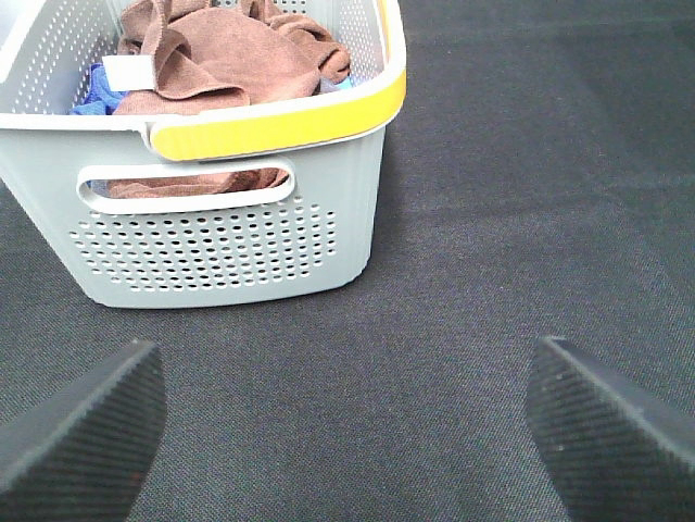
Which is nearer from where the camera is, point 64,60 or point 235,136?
point 235,136

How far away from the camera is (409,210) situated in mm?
487

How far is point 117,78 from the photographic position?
420 mm

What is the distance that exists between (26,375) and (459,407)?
303mm

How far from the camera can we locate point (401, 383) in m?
0.38

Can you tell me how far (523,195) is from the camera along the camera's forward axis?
499 mm

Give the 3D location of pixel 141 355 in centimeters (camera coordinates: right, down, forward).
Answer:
(-4.0, 2.3, 10.7)

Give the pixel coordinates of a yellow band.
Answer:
(283, 124)

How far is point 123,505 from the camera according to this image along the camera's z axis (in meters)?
0.10

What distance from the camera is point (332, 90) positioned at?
504 mm

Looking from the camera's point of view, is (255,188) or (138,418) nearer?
(138,418)

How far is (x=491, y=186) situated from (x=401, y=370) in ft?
0.69

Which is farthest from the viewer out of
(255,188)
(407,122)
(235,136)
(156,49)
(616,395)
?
(407,122)

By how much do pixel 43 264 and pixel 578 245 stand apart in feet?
1.47

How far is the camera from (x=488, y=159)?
1.744 feet

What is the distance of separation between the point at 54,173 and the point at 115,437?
0.795 ft

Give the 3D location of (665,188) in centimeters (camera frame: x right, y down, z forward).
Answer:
(29.8, -4.5, 50.4)

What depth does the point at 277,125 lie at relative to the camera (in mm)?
272
